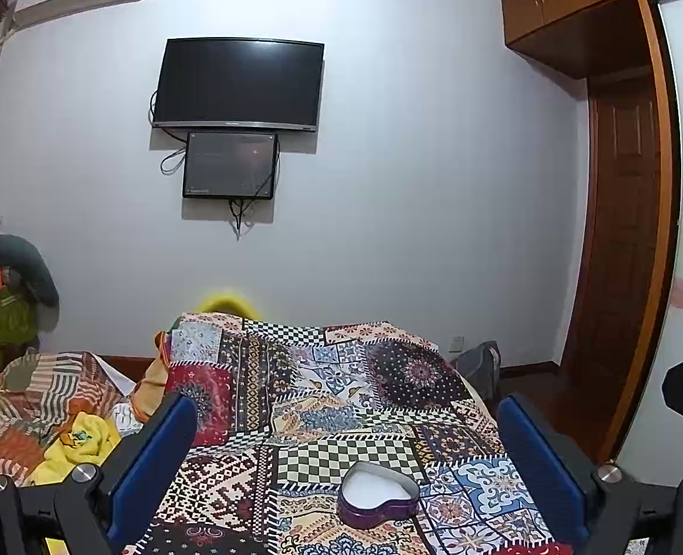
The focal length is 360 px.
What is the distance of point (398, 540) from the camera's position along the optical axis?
31.7 cm

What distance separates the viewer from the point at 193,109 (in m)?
1.325

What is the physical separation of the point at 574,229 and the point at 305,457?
2.228 m

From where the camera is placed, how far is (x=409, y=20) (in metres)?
1.506

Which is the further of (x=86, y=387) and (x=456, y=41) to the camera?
(x=456, y=41)

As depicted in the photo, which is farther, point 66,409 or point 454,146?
point 454,146

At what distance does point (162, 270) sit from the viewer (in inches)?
58.94

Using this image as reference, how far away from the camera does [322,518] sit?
350 mm

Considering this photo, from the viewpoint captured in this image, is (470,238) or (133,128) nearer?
(133,128)

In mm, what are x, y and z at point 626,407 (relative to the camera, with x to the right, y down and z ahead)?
(1052, 465, 961)

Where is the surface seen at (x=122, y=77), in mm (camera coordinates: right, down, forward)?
(-1021, -947, 1268)

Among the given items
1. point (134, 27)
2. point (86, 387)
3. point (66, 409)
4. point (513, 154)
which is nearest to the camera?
point (66, 409)

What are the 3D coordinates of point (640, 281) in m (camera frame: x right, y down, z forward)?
(1.579, 0.002, 1.428)

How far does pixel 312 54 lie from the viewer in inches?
54.88

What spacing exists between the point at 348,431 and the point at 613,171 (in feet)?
6.947

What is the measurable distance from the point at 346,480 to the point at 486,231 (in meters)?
1.692

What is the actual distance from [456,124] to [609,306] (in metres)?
1.332

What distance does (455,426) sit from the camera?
59.6 cm

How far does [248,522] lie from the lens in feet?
1.132

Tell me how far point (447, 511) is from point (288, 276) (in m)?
1.358

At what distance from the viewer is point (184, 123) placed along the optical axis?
1329 millimetres

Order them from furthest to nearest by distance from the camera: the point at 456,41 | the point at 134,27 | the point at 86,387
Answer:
the point at 456,41 → the point at 134,27 → the point at 86,387

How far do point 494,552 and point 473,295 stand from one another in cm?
171.7
